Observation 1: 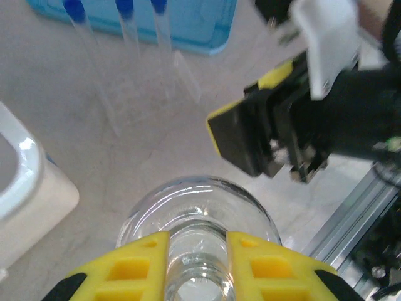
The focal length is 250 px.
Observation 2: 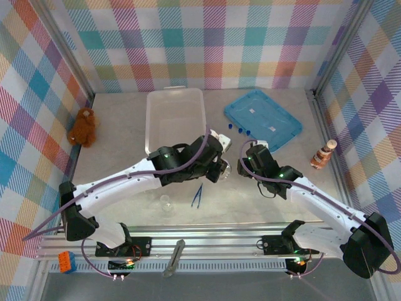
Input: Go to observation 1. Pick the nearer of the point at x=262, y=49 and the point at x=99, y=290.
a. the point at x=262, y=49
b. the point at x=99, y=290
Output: b.
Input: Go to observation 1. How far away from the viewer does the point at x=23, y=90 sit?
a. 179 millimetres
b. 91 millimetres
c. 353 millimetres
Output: c.
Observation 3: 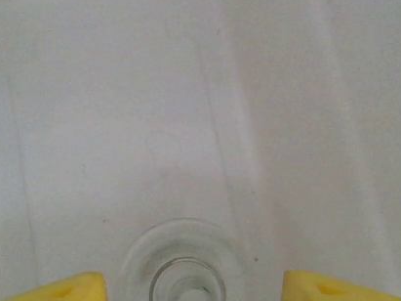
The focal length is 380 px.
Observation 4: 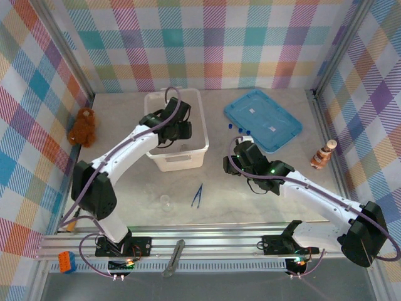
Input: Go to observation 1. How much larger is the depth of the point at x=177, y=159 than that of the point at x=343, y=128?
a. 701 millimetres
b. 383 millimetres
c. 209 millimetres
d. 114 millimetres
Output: c.
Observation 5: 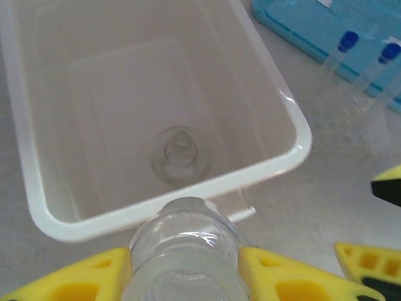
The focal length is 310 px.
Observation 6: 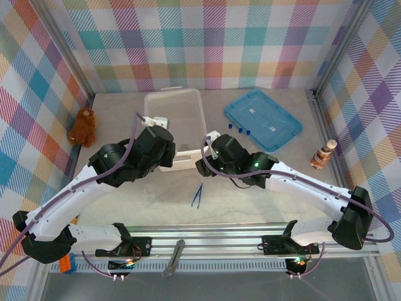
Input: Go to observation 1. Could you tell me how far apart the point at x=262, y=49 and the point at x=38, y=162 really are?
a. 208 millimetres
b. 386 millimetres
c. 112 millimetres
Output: b.
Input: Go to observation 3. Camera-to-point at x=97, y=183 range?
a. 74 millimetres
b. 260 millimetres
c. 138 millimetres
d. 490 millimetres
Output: b.
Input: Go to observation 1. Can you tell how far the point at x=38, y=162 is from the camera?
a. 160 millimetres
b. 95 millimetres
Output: a.
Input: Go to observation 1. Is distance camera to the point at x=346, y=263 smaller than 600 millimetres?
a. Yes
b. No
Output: a.
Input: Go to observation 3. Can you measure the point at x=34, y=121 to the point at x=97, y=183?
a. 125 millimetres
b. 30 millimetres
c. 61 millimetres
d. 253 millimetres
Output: c.
